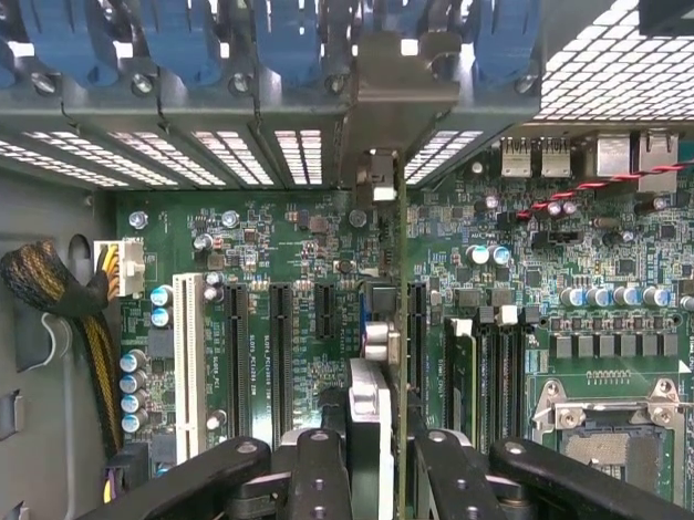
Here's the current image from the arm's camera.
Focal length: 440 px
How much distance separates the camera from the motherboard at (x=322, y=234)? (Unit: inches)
8.0 in
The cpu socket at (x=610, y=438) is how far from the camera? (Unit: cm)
20.8 cm
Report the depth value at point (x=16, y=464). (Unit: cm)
14.2 cm
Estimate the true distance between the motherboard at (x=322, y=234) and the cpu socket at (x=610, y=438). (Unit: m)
0.170 m
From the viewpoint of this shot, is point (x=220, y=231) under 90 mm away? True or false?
false
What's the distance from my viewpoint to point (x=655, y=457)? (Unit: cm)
21.0 cm
